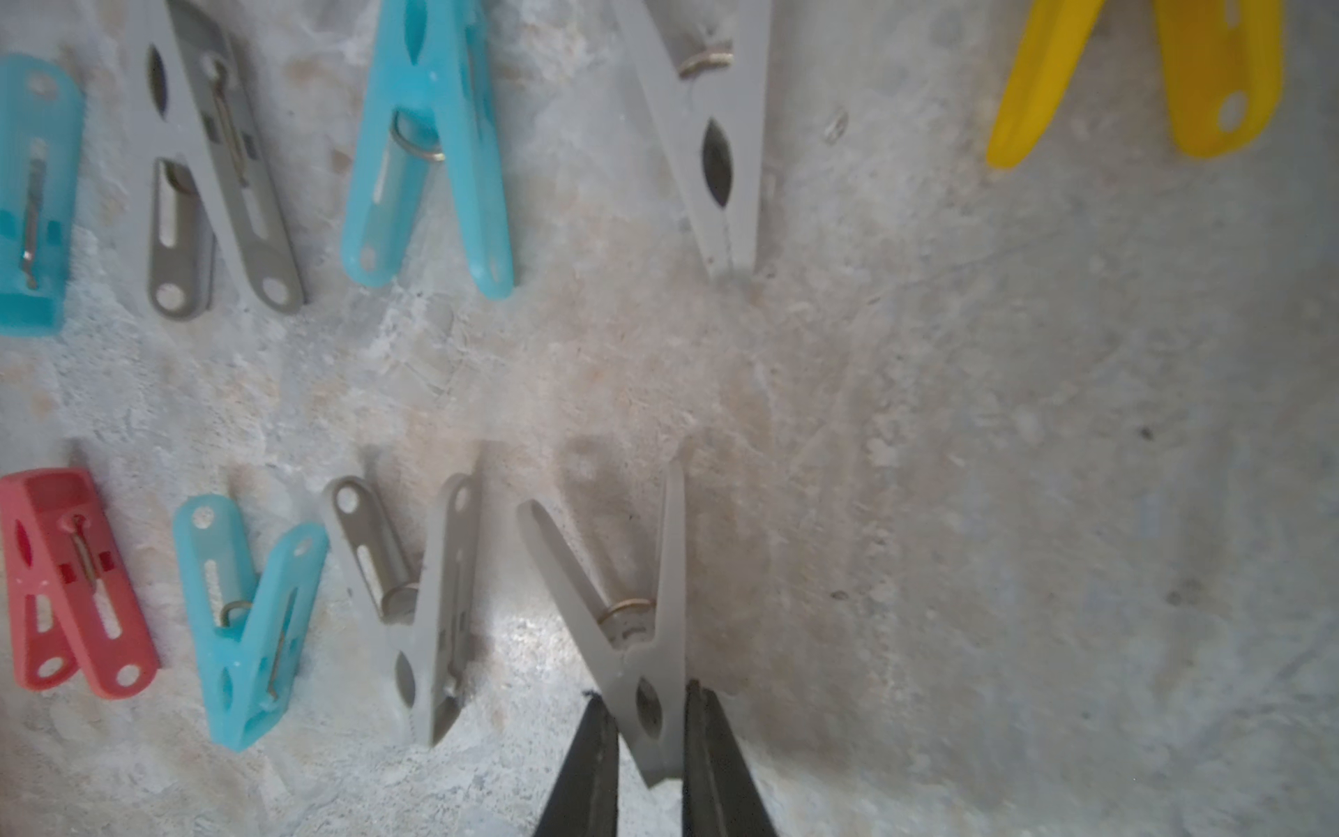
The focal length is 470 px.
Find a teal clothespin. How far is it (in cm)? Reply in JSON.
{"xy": [429, 120], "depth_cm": 8.3}
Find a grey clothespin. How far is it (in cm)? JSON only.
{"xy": [192, 126], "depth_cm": 8.8}
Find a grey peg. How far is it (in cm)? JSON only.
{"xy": [634, 678], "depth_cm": 8.3}
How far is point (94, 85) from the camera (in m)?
0.105
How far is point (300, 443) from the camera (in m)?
0.109
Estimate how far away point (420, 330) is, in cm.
9.9
